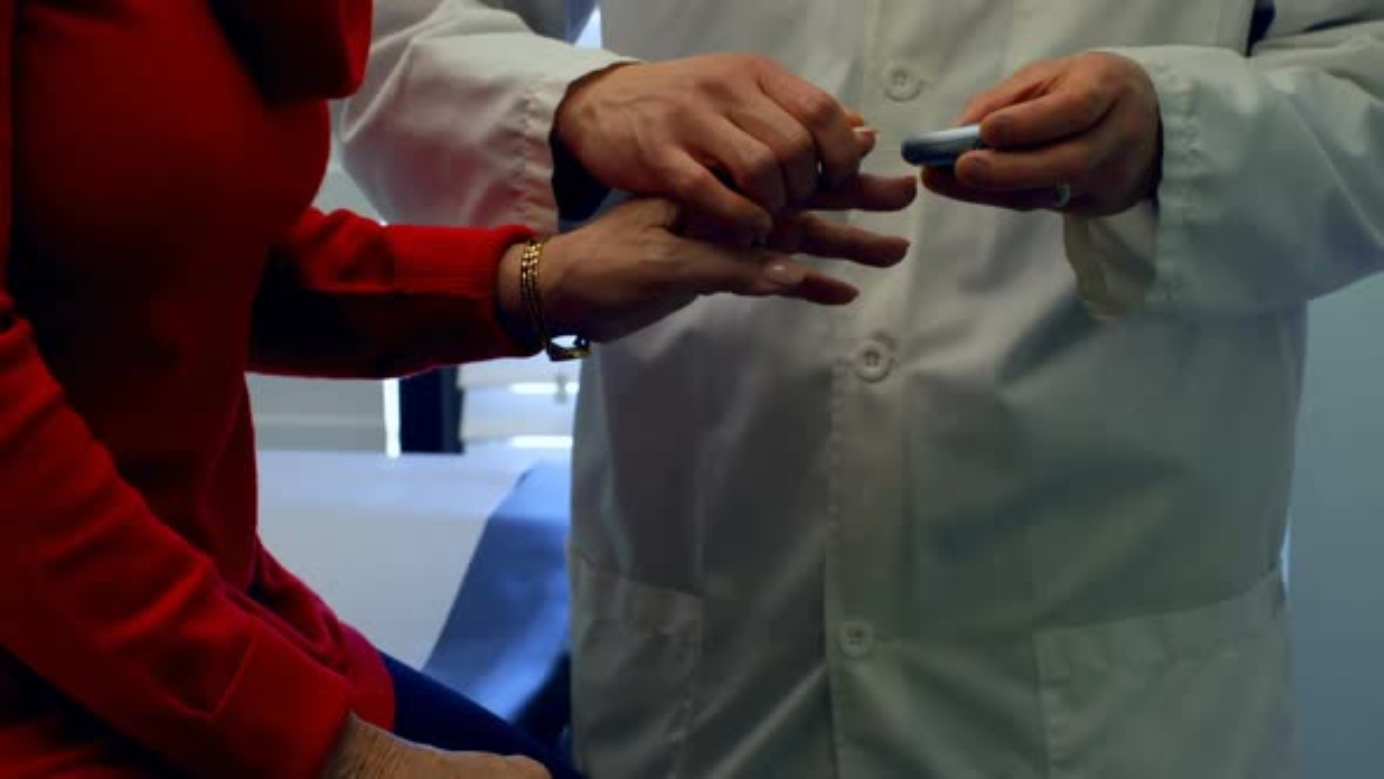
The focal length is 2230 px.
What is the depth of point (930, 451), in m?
1.105
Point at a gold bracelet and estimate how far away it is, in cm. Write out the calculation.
Pixel: (536, 306)
Edge pixels: (524, 245), (564, 360)
Size in the image = sqrt((564 - 524)**2 + (360 - 245)**2) = 122 px
Actual size ~ 5.8 cm
Depth = focal length * actual size / size in the image = 2230 * 5.8 / 122 = 106.0 cm
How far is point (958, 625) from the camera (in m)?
1.127
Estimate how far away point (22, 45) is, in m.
0.817
